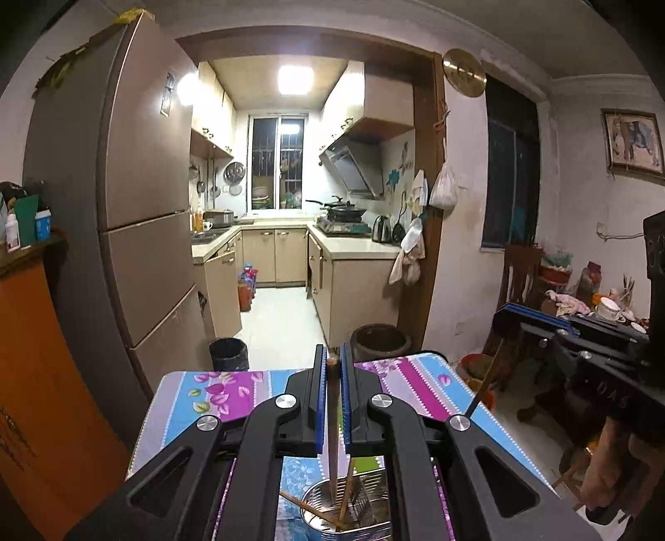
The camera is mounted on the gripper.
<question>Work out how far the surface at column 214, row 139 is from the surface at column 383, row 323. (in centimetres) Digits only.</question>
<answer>215.2</answer>
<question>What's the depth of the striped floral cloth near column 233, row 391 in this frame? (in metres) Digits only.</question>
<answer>0.528</answer>
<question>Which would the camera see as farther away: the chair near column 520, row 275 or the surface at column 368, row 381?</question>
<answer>chair near column 520, row 275</answer>
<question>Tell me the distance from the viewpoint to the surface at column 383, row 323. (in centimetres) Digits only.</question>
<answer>185.0</answer>
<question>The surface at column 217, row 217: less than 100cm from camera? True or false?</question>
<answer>false</answer>
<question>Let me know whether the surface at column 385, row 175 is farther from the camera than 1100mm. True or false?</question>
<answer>true</answer>
